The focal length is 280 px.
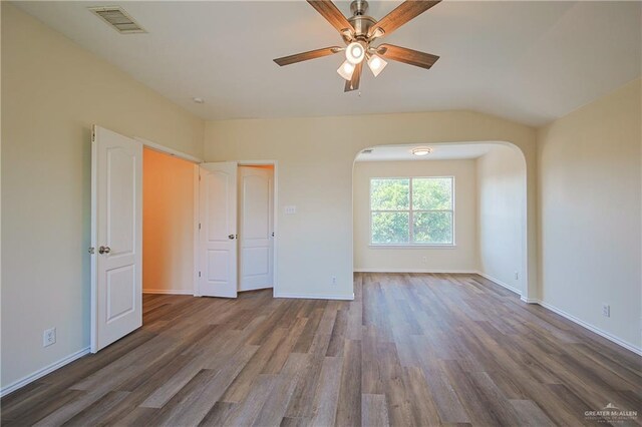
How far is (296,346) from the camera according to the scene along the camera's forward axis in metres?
2.79

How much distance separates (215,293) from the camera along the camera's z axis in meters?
4.50

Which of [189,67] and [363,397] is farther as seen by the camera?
[189,67]

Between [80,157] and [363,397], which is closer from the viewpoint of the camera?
[363,397]

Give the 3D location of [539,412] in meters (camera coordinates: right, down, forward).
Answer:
(1.44, 1.32, 1.84)

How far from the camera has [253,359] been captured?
99.7 inches

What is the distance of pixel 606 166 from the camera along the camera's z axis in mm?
2943

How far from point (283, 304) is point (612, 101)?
4.52 meters

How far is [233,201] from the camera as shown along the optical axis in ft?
14.7

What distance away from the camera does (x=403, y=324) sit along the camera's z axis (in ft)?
11.0

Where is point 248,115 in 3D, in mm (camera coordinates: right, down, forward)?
(-1152, -1550, 4406)

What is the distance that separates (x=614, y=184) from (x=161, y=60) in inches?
189

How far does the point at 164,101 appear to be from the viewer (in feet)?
12.1

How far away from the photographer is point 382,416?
1.80 metres

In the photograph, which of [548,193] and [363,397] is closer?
[363,397]

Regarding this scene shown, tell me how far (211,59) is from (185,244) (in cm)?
298

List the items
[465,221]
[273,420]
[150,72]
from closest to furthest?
1. [273,420]
2. [150,72]
3. [465,221]

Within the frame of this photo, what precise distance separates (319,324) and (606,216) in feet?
11.0

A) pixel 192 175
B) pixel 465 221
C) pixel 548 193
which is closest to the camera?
pixel 548 193

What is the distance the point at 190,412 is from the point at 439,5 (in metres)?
3.34

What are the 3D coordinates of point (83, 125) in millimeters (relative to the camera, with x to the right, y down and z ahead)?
(-2221, -822, 2604)

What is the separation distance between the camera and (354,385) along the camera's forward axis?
214cm

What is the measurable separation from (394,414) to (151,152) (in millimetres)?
4975
